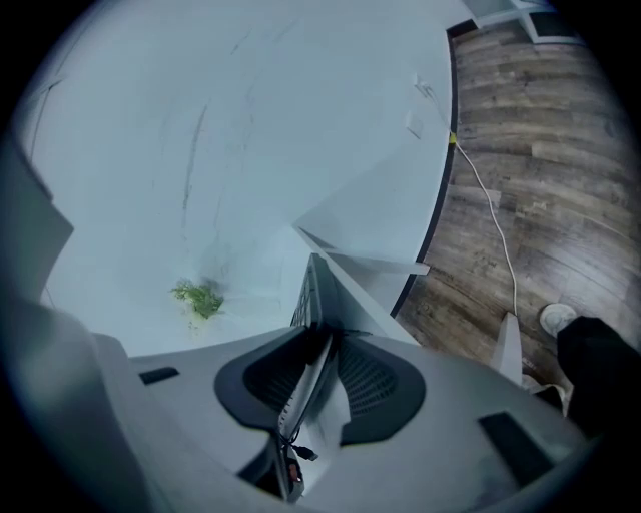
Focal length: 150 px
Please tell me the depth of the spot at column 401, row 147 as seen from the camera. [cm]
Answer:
roughly 49.8 centimeters
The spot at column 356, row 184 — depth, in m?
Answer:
roughly 0.493 meters
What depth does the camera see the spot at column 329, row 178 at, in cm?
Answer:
roughly 45.4 centimeters
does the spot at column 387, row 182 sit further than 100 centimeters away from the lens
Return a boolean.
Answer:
false
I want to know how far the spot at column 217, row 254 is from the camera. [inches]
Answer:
roughly 16.2 inches
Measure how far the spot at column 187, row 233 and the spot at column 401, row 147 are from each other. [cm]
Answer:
roughly 82.0 centimeters
